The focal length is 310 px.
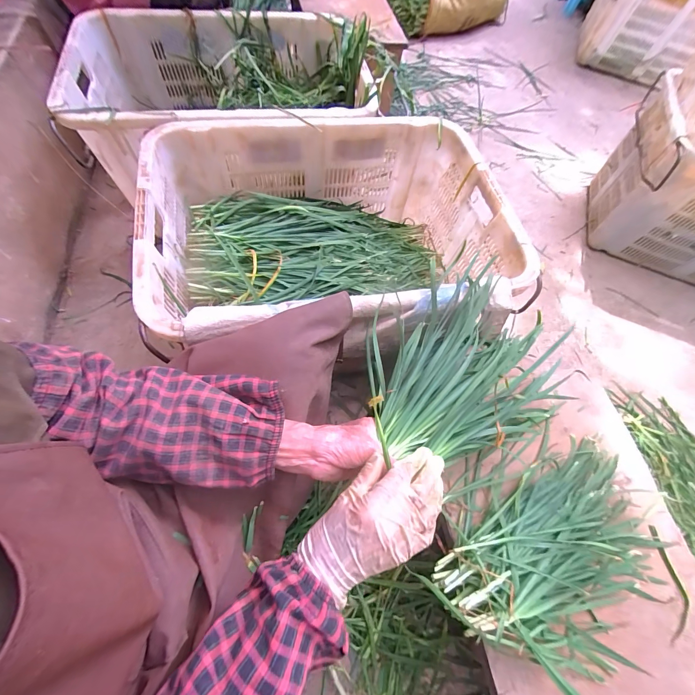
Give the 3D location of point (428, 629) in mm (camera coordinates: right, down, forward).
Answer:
(156, 543, 604)

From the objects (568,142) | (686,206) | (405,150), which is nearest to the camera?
(405,150)

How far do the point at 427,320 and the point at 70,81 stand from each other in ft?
2.908

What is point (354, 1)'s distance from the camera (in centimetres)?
95.9

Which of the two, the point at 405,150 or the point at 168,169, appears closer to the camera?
the point at 168,169

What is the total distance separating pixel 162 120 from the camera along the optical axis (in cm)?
60.4

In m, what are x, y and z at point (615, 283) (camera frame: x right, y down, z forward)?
(0.890, -0.211, 1.043)

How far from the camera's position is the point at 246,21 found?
0.791 metres

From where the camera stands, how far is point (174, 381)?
36.1cm

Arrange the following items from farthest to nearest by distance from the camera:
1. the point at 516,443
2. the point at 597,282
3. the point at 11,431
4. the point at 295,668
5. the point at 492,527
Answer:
the point at 597,282 > the point at 516,443 > the point at 492,527 > the point at 295,668 > the point at 11,431

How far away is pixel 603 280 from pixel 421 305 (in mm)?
925

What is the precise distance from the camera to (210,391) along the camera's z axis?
35.2cm

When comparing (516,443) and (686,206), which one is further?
(686,206)

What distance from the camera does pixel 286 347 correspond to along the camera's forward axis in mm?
392

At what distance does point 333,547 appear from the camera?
28.8 centimetres

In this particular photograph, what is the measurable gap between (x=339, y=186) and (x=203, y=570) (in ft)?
2.698

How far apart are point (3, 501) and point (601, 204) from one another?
4.989ft

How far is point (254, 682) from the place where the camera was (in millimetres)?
239

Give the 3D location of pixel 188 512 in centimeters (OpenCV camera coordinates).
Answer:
(-18.6, 19.3, 36.7)

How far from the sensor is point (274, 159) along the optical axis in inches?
28.41

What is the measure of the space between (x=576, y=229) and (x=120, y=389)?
4.650 ft

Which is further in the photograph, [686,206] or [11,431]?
[686,206]

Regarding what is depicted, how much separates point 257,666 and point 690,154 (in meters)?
1.282
